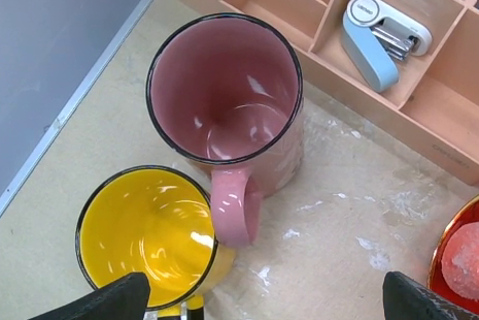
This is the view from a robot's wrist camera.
(1) Scanning the image from right to left, is the pink mug at (225, 97) passed before the stapler?
Solution: No.
(2) If the yellow mug at (144, 221) is to end up where the stapler is now, must it go right or left in the camera view?
Solution: Right.
(3) Which side of the pink mug at (225, 97) is the yellow mug at (144, 221) on, left or right?
Solution: Left.
